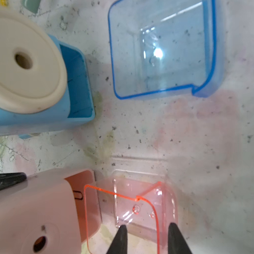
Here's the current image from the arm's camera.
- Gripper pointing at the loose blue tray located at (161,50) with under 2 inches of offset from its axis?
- no
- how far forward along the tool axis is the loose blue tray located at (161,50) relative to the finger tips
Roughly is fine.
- approximately 2 inches
